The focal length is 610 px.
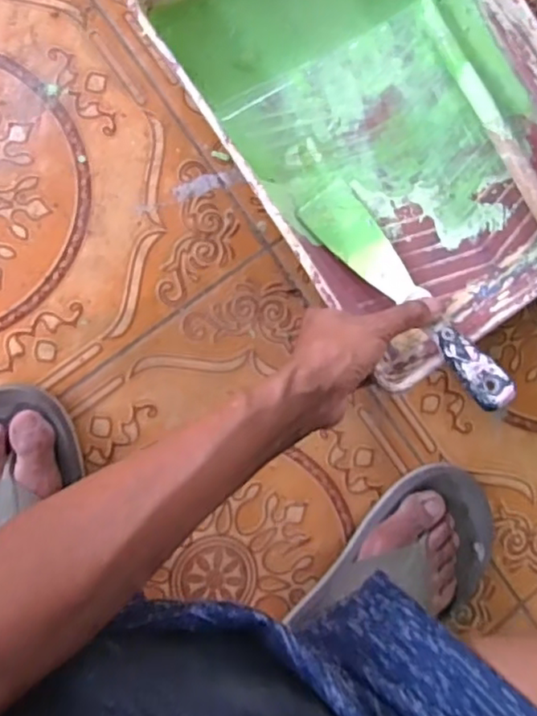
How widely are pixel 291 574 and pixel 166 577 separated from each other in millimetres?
107

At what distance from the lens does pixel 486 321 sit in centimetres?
46.6

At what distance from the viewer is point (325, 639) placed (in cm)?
44.0

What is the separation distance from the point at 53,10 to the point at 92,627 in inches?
17.93

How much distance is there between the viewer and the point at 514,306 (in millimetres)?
464

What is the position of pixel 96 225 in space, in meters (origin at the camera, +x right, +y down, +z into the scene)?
(-0.146, -0.117, 0.519)

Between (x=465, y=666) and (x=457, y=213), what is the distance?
0.306 meters

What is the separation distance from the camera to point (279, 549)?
23.21 inches

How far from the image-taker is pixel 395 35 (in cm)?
48.1

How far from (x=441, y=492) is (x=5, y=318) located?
0.402 metres

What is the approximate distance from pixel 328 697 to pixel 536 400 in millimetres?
344

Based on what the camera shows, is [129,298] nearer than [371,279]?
No

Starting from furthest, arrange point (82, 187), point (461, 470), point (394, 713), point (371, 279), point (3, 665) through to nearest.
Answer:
point (461, 470), point (82, 187), point (371, 279), point (394, 713), point (3, 665)

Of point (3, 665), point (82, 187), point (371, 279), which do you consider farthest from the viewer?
point (82, 187)

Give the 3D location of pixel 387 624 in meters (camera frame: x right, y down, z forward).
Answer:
(0.074, 0.153, 0.416)

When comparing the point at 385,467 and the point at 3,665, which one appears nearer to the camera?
the point at 3,665

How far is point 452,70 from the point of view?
463 millimetres

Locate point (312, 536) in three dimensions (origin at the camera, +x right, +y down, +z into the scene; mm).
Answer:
(42, 146, 590)

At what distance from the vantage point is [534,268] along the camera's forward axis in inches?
18.87

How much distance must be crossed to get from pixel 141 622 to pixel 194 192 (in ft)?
1.033

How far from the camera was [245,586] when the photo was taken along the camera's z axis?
1.941 feet

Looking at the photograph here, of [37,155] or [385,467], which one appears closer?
[37,155]

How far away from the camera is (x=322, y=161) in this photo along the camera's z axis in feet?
1.567
